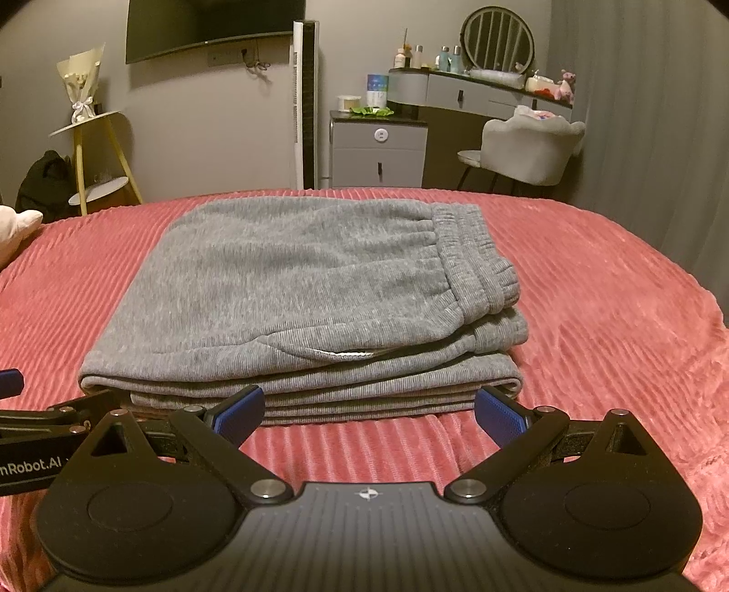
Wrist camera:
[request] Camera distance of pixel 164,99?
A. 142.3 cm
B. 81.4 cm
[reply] A
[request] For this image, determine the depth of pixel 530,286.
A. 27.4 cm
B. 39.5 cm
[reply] B
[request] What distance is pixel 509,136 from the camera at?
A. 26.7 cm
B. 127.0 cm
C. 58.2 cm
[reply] B
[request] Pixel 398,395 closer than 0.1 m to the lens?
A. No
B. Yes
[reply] A
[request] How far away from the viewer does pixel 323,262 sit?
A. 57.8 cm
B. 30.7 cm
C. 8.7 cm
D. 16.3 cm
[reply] B
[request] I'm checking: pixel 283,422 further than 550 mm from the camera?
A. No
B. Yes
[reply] A
